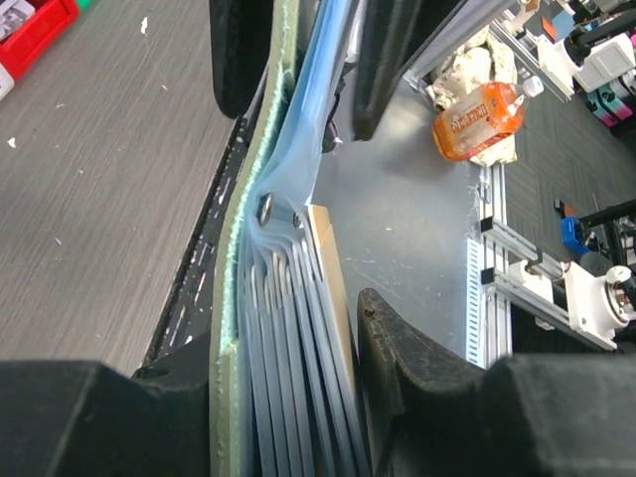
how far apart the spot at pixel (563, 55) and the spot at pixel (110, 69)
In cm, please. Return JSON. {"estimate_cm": 133.5}
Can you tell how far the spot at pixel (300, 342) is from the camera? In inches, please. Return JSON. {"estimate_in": 3.5}
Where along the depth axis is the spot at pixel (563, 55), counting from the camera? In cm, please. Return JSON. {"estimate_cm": 130.5}
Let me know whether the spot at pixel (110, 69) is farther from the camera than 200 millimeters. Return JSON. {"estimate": true}
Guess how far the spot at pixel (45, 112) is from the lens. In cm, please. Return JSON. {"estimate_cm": 44.3}
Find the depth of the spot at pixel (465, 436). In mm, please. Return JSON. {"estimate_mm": 39}
